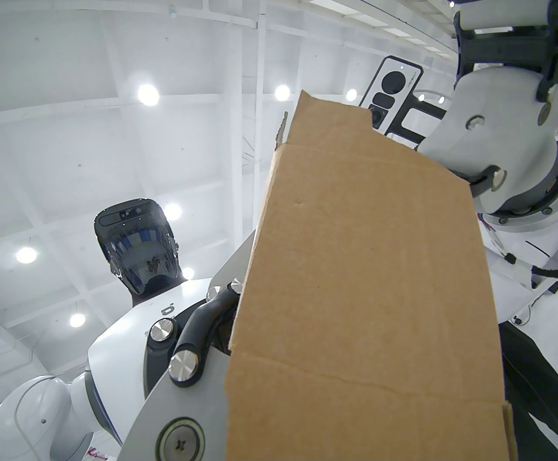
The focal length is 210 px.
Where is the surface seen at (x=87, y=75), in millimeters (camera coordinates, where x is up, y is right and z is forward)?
(1927, -2110, 2513)

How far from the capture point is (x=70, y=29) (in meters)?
2.252

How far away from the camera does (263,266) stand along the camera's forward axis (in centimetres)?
6.8

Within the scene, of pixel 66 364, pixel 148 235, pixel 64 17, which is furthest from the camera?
pixel 66 364

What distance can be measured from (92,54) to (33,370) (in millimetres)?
4785

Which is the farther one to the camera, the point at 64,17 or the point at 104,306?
the point at 104,306

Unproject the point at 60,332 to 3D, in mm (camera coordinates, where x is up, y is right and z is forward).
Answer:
(-1768, -3371, 3567)

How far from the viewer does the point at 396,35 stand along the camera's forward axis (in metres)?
3.581

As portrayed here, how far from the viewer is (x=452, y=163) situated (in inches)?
4.01

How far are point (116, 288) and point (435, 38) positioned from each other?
26.015ft

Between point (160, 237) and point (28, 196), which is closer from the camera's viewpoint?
point (160, 237)

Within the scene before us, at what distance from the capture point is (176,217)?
3736 mm

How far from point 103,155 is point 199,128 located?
1.385 metres

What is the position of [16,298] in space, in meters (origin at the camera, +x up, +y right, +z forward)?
(-1.051, -3.677, 3.109)

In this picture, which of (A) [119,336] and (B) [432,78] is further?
(B) [432,78]

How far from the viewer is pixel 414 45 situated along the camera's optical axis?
12.209ft

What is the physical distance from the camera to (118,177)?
3120mm

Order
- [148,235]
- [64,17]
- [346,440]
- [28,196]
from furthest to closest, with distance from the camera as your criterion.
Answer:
[28,196], [64,17], [148,235], [346,440]

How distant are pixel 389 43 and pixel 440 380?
5.857m

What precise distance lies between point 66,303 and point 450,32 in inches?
345.83

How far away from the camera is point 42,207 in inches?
112.30

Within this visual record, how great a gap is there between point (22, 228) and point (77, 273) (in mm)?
979

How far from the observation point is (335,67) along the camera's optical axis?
12.341 ft
